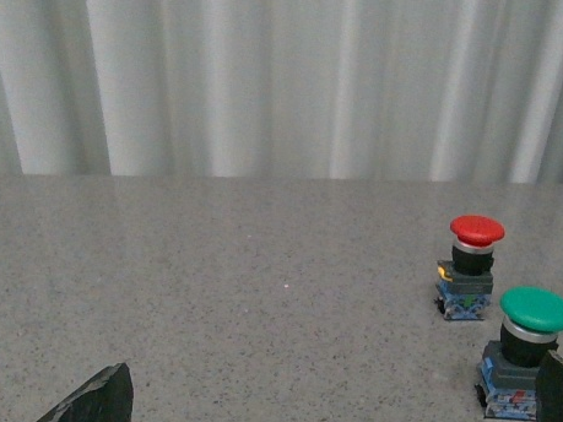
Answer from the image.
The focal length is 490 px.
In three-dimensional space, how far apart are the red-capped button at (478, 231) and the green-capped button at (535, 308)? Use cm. I'd say 9.7 centimetres.
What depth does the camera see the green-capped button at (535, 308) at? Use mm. 264 millimetres from the camera.
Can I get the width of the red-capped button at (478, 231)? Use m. It measures about 0.037 metres.
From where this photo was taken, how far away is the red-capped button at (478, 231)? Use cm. Somewhere near 34.8 centimetres.
